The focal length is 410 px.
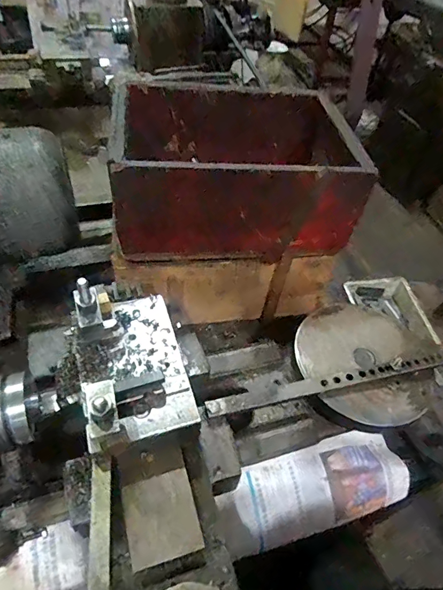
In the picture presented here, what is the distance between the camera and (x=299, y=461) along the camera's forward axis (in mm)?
568

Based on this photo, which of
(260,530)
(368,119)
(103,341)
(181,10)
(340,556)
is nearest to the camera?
(103,341)

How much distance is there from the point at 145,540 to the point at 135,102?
59.3cm

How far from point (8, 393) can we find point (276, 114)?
60.0 centimetres

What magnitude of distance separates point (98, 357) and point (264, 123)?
50.2 cm

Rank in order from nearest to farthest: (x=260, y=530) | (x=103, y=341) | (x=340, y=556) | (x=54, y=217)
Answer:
(x=103, y=341)
(x=260, y=530)
(x=54, y=217)
(x=340, y=556)

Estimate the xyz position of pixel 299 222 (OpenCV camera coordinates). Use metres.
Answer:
(0.114, -0.107, 0.603)

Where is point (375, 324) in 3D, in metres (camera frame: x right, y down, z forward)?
(0.227, 0.044, 0.606)

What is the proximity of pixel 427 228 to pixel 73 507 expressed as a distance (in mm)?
2460

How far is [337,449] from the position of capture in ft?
1.915

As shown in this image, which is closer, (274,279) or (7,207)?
(7,207)

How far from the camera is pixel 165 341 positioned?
48.6cm

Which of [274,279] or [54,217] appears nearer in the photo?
[54,217]

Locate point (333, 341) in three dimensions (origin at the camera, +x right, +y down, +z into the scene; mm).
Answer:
(158, 66, 581)

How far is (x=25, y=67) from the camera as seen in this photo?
3.608ft

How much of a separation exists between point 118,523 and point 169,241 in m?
0.363

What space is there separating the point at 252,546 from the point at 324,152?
641 millimetres

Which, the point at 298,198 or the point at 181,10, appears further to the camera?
the point at 181,10

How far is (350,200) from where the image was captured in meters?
0.582

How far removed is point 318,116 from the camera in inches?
28.07

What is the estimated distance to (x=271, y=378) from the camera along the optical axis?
0.577 m

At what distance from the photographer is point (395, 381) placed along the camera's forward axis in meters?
0.543

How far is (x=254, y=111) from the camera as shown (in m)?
0.711
